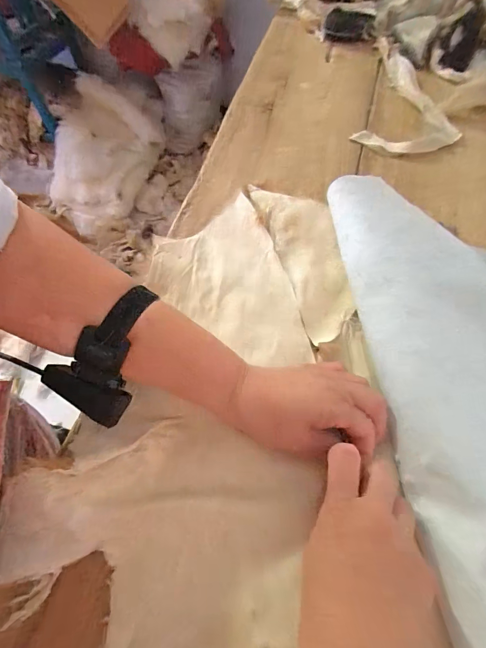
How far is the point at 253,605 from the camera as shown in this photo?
258 mm

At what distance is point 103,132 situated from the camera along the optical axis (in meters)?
1.403

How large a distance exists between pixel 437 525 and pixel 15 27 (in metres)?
1.782

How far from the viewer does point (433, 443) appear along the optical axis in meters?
0.288

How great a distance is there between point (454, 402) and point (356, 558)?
0.152 m

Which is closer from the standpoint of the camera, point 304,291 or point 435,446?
point 435,446

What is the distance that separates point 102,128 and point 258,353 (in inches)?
57.15

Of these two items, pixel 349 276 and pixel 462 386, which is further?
pixel 349 276

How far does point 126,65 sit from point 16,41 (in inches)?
14.54

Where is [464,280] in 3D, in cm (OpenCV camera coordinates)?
(23.0, -4.5, 35.7)

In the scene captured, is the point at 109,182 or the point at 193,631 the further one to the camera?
the point at 109,182

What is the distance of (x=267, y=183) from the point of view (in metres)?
0.464

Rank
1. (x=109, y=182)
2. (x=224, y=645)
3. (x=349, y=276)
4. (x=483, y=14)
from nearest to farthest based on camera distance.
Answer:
(x=224, y=645), (x=349, y=276), (x=483, y=14), (x=109, y=182)

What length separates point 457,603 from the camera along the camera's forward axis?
0.243 metres

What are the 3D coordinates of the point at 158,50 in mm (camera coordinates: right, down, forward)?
(-322, -1036, 1305)

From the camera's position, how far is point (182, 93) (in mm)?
1425

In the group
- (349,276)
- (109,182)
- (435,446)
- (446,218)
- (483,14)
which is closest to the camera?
(435,446)

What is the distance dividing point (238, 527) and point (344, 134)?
0.518 metres

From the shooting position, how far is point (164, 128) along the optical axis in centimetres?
158.0

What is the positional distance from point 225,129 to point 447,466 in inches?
19.47

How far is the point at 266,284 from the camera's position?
1.283 feet

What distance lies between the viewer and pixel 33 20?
119.7cm

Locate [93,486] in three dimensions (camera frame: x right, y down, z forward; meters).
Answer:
(-0.120, 0.131, 0.277)
